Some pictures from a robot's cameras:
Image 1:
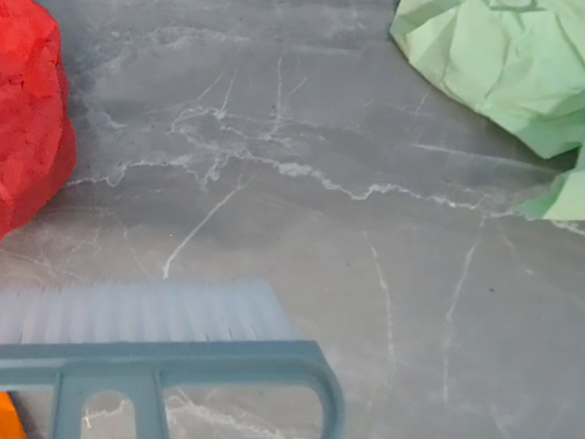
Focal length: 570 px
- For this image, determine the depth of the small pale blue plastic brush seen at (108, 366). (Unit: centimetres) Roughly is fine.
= 11
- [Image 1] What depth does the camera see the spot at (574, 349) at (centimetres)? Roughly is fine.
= 22
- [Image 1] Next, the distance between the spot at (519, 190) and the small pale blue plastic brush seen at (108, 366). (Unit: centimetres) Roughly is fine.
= 17
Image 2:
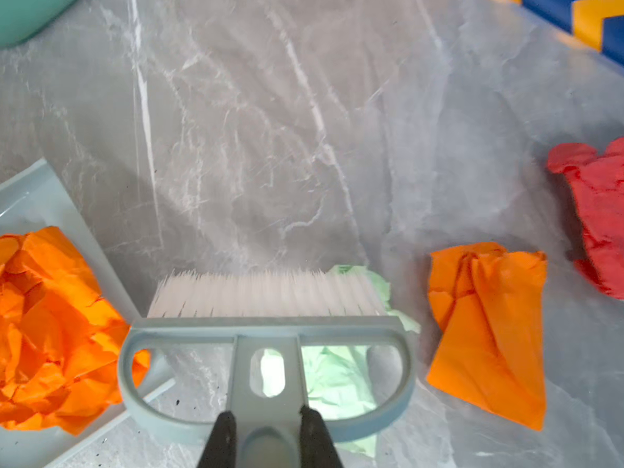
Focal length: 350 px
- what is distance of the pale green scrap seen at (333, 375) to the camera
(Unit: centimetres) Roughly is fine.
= 21
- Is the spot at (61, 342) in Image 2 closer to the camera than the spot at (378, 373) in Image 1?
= yes
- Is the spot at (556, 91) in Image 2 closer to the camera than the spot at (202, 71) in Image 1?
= no
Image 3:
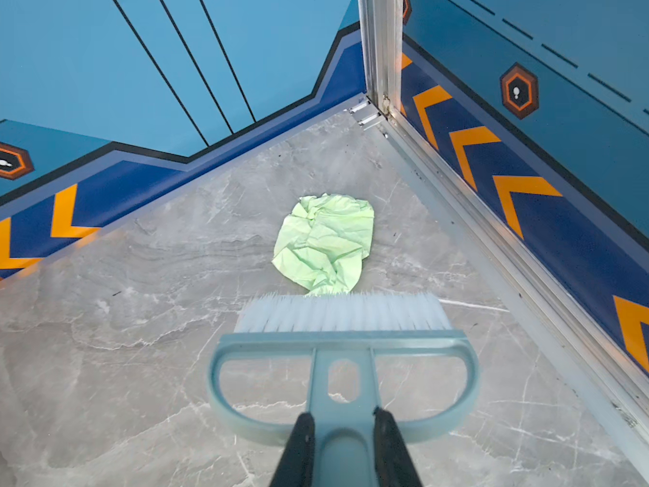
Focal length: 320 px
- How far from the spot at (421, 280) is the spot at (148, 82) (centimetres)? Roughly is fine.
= 36
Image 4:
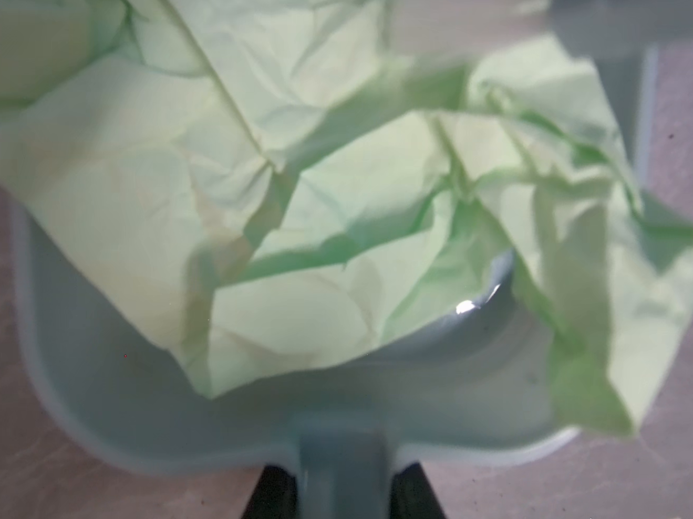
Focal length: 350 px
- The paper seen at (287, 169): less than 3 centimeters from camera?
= no
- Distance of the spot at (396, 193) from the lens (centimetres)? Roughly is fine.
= 7
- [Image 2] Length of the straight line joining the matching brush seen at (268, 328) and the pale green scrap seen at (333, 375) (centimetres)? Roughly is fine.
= 11
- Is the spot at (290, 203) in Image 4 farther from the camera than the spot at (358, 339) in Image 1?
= no
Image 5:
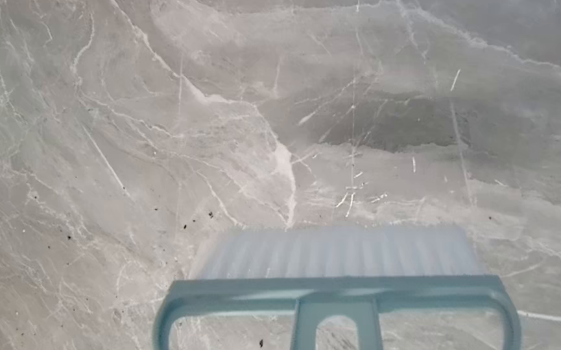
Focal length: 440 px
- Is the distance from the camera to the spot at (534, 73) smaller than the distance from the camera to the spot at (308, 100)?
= yes
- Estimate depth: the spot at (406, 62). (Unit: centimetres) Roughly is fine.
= 23
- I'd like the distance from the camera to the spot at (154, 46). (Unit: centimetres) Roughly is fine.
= 31
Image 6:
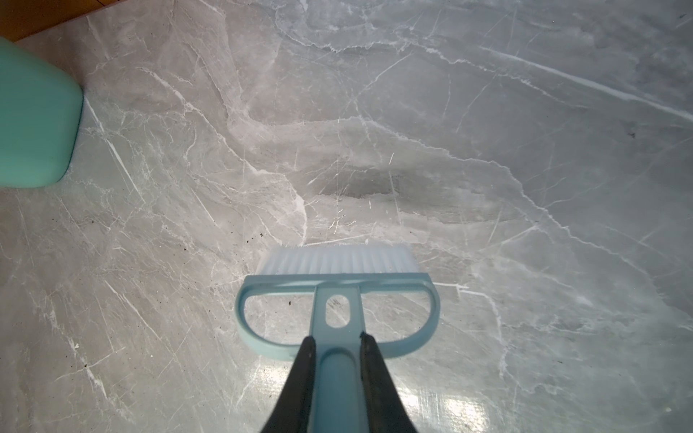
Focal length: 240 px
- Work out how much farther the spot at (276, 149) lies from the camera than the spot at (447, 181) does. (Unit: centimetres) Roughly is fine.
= 6
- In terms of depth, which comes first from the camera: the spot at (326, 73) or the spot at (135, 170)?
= spot at (326, 73)
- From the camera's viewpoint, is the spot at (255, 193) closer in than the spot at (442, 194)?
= no
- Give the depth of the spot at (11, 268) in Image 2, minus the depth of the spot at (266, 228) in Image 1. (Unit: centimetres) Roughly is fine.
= -6
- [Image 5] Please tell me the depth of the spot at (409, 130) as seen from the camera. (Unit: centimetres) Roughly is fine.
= 23
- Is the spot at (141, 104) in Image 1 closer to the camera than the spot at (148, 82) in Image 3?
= yes
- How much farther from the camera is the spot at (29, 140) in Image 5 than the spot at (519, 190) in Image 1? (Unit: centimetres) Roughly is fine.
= 11
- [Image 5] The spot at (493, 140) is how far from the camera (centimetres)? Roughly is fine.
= 21
